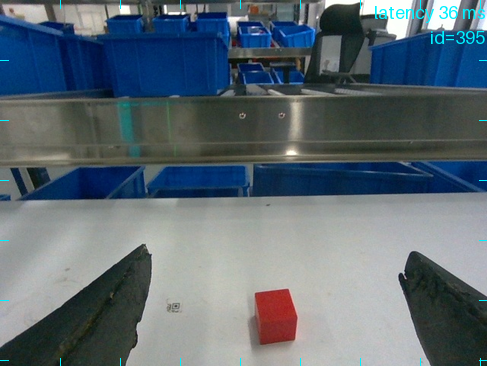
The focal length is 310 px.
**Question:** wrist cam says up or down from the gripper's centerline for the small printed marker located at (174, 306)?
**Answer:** down

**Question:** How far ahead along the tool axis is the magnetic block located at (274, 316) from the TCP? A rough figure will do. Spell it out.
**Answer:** one hundred eleven millimetres

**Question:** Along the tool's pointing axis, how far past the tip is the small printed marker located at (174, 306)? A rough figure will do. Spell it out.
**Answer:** one hundred fifty millimetres

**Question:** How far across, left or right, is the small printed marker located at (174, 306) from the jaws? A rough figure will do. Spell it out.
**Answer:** left: ninety-four millimetres

